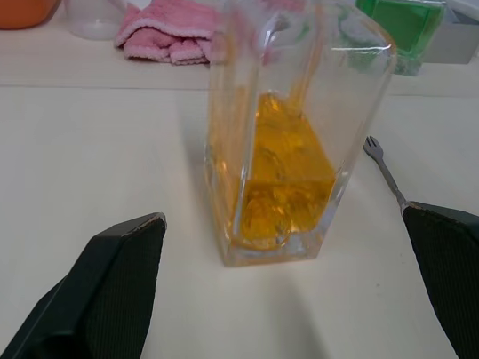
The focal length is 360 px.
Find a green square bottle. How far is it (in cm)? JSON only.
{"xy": [409, 10], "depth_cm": 39.4}
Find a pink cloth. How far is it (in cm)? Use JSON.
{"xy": [172, 29], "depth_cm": 36.1}
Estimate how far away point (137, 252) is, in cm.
7.8
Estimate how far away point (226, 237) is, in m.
0.175
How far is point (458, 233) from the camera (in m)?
0.075
